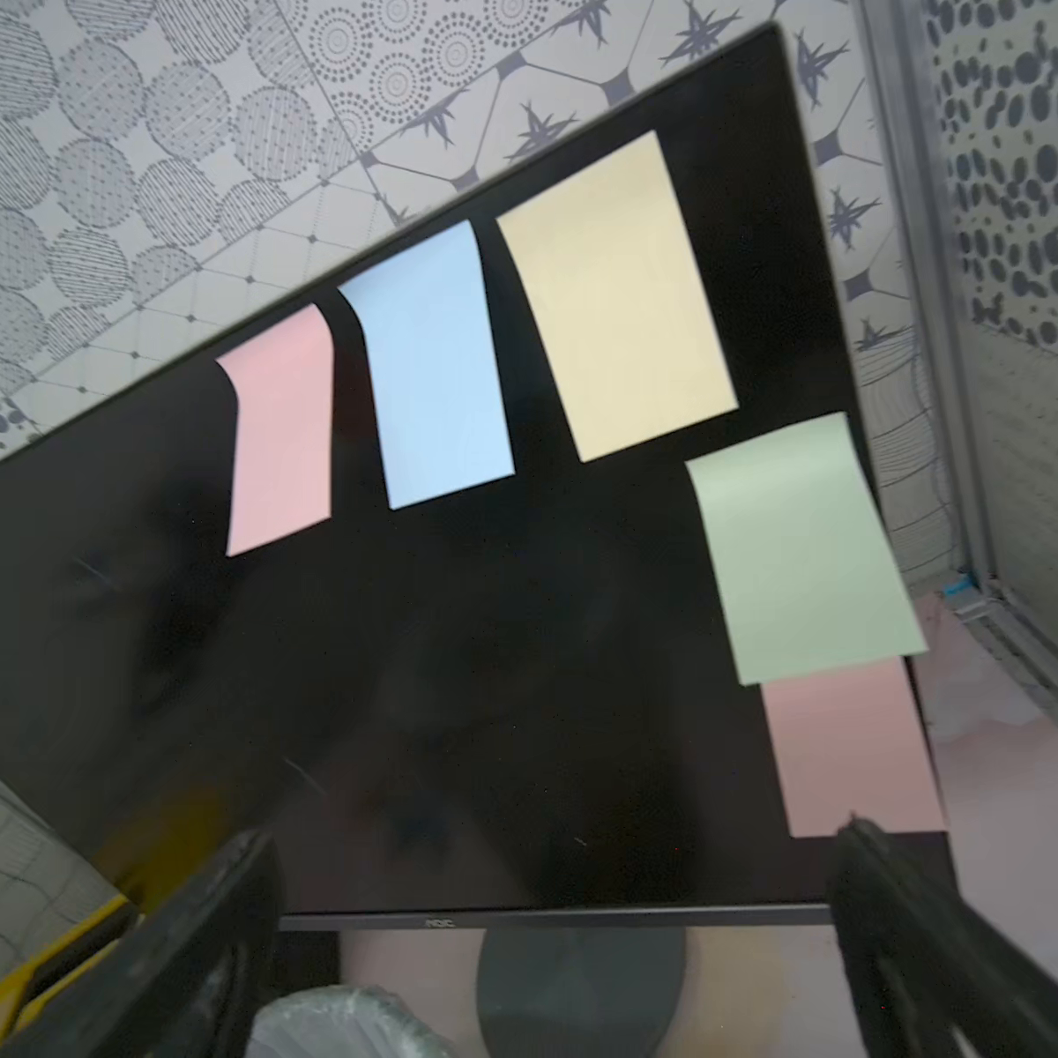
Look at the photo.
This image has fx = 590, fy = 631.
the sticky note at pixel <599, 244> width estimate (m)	0.051
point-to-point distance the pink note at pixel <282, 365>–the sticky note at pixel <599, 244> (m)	0.126
